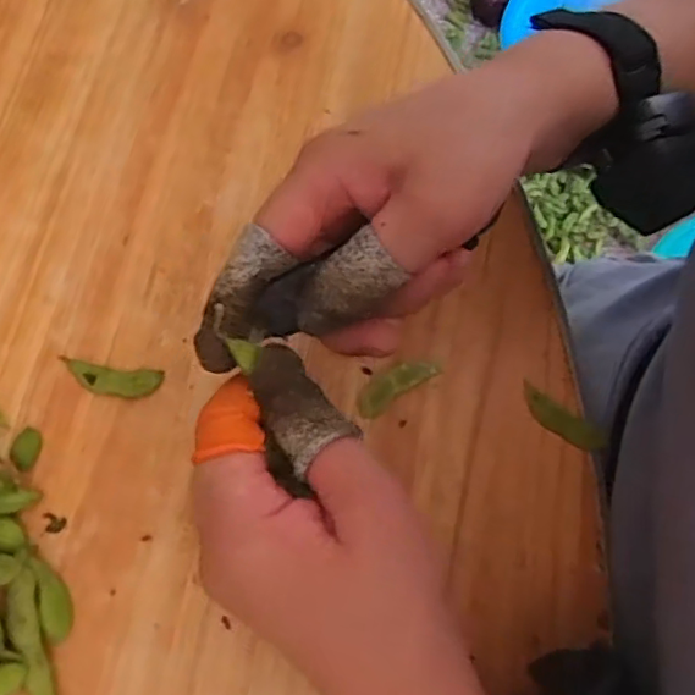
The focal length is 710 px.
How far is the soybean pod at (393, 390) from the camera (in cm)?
32.1
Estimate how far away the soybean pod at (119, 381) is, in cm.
31.1
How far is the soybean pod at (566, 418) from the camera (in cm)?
32.0
